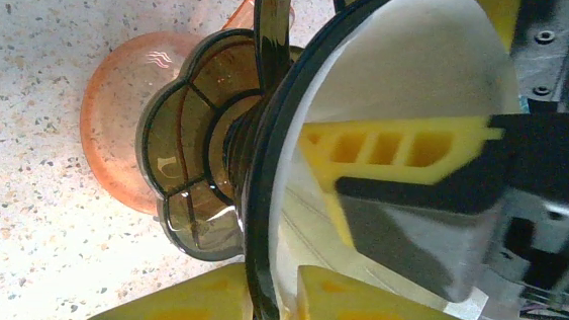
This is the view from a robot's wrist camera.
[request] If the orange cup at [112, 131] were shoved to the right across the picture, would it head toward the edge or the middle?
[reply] the middle
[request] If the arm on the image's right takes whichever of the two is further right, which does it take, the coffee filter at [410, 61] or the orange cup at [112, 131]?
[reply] the coffee filter
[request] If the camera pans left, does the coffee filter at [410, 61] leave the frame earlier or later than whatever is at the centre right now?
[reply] earlier
